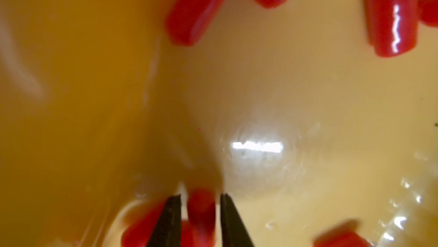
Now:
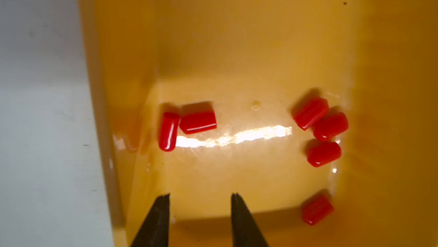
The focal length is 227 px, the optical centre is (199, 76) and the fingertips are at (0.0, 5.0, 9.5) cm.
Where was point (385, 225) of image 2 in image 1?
out of view
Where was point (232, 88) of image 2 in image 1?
[244, 199]
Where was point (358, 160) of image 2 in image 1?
out of view
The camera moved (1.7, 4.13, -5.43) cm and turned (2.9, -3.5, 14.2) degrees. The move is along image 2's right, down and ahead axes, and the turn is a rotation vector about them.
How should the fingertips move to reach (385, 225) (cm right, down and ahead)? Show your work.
Same point in image 1: out of view, so can't triangulate
Depth by eye ≈ 14.5 cm
Right of the camera ≈ 11.9 cm
Down from the camera ≈ 8.9 cm
Offset = (right, down, depth) - fingertips = (11.9, 8.9, 14.5) - (0.0, 5.0, 9.5) = (11.9, 3.9, 5.0) cm
Between the fingers? no
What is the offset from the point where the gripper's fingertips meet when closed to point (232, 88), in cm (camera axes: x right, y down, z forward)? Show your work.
Same point in image 1: (244, 199)
Lens distortion: small
Without the rotation = (244, 199) rotated by (-2.9, 3.5, -14.2) degrees = (292, 199)
Shift in y = 199 - 88 = 111 px
Pixels from centre = 199 - 76 = 123 px
Depth = (focal length · move down - pixels from centre · move ahead) / shift = (227 · 4.13 - 123 · (-5.43)) / 111 = (937.51 - (-667.89)) / 111 = 1605.4 / 111 = 14.5 cm
Right of the camera = (x - centre x) · depth / focal length = (232 - 199) · 14.5 / 227 = 2.1 cm
Down from the camera = (y - centre y) · depth / focal length = (88 - 76) · 14.5 / 227 = 0.8 cm
Offset = (right, down, depth) - fingertips = (2.1, 0.8, 14.5) - (0.0, 5.0, 9.5) = (2.1, -4.2, 5.0) cm
Between the fingers? no
